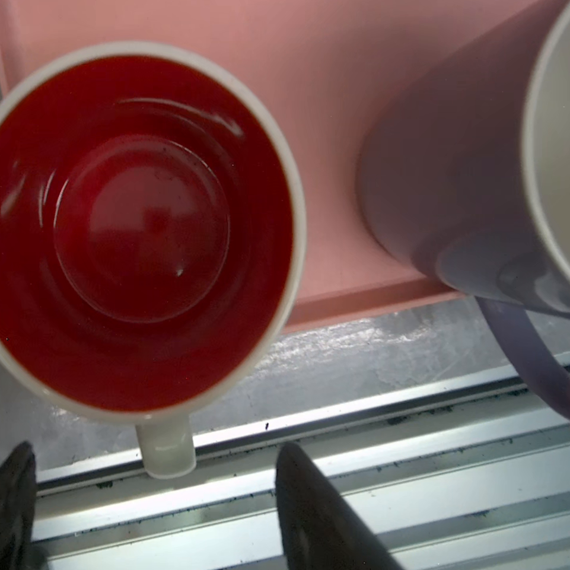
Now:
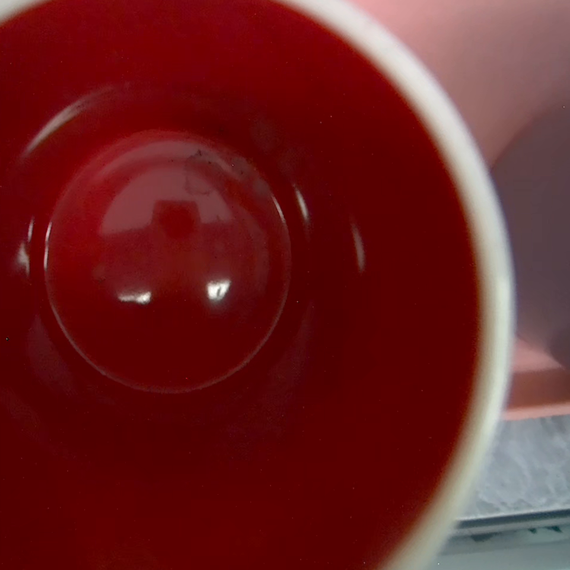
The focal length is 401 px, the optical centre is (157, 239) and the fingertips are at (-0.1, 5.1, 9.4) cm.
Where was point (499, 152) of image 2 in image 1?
[370, 127]
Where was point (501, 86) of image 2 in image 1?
[367, 81]
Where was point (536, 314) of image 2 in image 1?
[399, 239]
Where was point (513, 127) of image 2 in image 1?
[378, 109]
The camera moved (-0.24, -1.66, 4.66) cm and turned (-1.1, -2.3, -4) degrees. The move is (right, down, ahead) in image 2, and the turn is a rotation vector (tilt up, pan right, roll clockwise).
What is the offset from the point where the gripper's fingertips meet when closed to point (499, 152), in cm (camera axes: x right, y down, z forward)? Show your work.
In image 1: (370, 127)
Lens distortion: small
Corrected for the turn = (370, 127) rotated by (1.1, 2.3, 4) degrees = (400, 132)
Disparity in x = 400 - 499 = -99 px
Pixels from centre = 400 - 157 = 243 px
Depth = (focal length * move right - pixels from centre * move ahead) / disparity = (401 * (-0.24) - 243 * 4.66) / (-99) = (-96.24 - 1132.38) / (-99) = -1228.62 / (-99) = 12.4 cm
Right of the camera ≈ 10.6 cm
Down from the camera ≈ -2.5 cm
Offset = (right, down, depth) - fingertips = (10.6, -2.5, 12.4) - (-0.1, 5.1, 9.4) = (10.7, -7.6, 3.0) cm
Between the fingers? no
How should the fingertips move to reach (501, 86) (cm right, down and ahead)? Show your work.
In image 1: (367, 81)
Lens distortion: small
Corrected for the turn = (367, 81) rotated by (1.1, 2.3, 4) degrees = (401, 84)
Disparity in x = 401 - 501 = -100 px
Pixels from centre = 401 - 157 = 244 px
Depth = (focal length * move right - pixels from centre * move ahead) / disparity = (401 * (-0.24) - 244 * 4.66) / (-100) = (-96.24 - 1137.04) / (-100) = -1233.28 / (-100) = 12.3 cm
Right of the camera ≈ 10.6 cm
Down from the camera ≈ -4.4 cm
Offset = (right, down, depth) - fingertips = (10.6, -4.4, 12.3) - (-0.1, 5.1, 9.4) = (10.7, -9.5, 2.9) cm
Between the fingers? no
